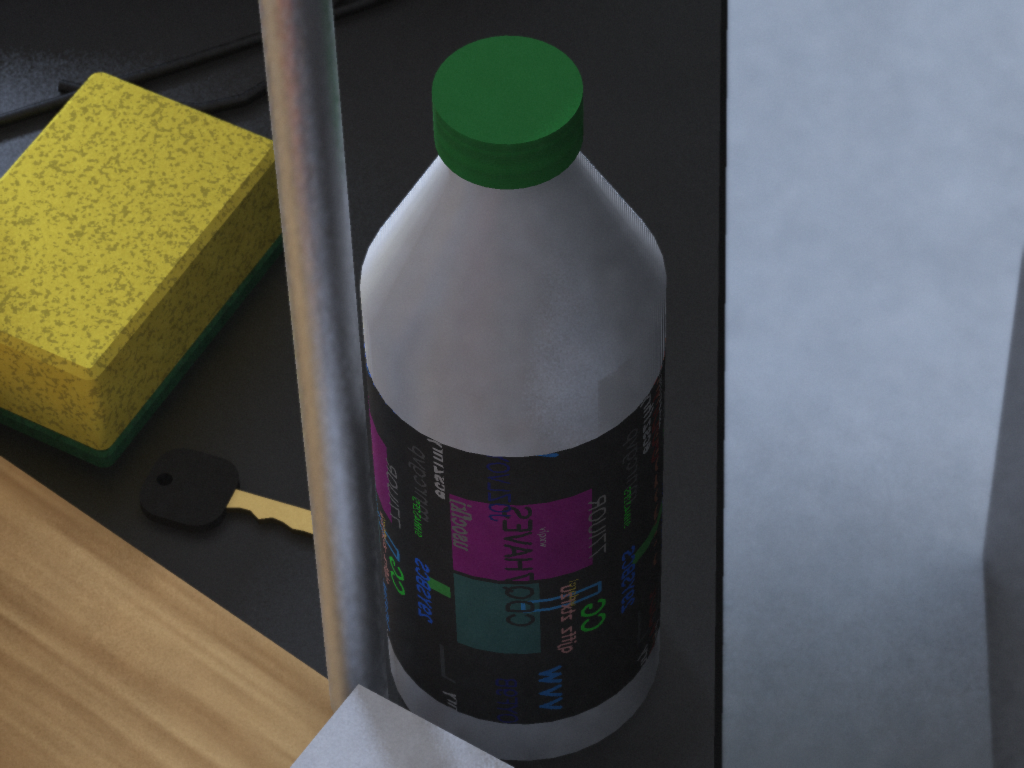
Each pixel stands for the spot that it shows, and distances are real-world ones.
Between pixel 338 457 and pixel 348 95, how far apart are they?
0.245 m

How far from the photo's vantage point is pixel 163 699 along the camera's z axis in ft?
2.753

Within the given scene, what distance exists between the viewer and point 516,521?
775mm

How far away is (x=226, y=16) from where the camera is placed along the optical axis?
1.004 metres

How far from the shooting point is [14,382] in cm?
89.4

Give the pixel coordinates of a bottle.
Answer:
[517, 418]

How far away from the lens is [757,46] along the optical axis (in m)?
2.113

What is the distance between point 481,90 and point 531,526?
0.106 metres

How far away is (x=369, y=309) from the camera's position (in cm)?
75.7

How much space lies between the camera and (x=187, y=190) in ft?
2.993

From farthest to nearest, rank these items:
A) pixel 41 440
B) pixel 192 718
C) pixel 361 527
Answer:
pixel 41 440 → pixel 192 718 → pixel 361 527

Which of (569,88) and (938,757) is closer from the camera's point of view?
(569,88)

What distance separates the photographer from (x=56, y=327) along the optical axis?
2.901 feet

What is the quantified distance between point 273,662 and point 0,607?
2.65 inches

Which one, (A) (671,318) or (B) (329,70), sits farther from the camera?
(A) (671,318)

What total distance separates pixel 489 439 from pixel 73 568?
15.2 cm

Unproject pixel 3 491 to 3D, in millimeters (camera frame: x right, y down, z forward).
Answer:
(-123, 26, 879)

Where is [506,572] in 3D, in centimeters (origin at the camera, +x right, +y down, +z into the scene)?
(-0.1, 4.1, 78.9)
